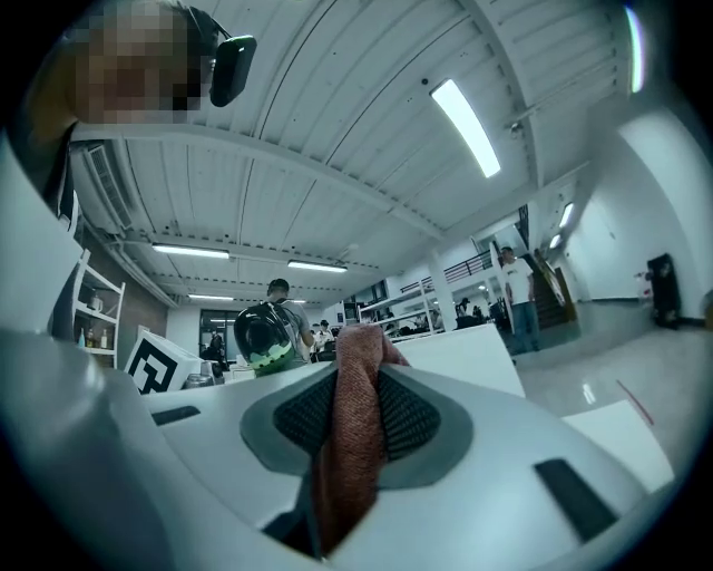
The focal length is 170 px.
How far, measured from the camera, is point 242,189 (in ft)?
5.420

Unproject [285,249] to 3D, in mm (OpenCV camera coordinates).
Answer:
(-1362, -631, 3022)

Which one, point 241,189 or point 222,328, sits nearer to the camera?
point 241,189

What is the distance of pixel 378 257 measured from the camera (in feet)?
12.627

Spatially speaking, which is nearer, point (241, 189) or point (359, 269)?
point (241, 189)

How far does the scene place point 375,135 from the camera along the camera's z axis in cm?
134.6

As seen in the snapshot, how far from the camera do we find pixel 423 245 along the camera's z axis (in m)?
3.447

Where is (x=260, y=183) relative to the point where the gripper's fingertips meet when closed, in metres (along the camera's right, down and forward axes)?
(-1.138, -1.216, 1.548)

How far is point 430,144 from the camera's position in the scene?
1.443 meters

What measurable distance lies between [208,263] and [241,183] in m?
2.305

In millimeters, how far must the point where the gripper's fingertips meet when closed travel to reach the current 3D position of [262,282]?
4785

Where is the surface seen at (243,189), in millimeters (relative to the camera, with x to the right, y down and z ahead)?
(-1376, -1127, 1654)

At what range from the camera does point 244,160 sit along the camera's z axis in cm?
133.8

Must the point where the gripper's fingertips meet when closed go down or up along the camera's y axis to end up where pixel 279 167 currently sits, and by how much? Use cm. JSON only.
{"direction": "up", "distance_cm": 130.0}

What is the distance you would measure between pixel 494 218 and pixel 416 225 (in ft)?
4.717

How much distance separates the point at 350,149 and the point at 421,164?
0.862 m

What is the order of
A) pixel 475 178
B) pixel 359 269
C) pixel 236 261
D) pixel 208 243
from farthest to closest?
pixel 359 269 > pixel 236 261 > pixel 208 243 > pixel 475 178

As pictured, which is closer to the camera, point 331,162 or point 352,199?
point 331,162

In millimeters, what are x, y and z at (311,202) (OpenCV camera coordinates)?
(-622, -1076, 2099)

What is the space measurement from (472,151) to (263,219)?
8.735 ft

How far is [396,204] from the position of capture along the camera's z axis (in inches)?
84.94

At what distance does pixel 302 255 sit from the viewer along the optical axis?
3316 millimetres

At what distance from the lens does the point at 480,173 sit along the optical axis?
1.780m

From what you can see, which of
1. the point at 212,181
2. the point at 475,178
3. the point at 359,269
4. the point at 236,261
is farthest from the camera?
the point at 359,269

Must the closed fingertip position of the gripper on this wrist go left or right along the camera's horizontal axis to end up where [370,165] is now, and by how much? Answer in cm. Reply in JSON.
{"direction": "right", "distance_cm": 15.0}

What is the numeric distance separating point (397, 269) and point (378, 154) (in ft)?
8.995

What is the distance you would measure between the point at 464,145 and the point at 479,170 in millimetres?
532
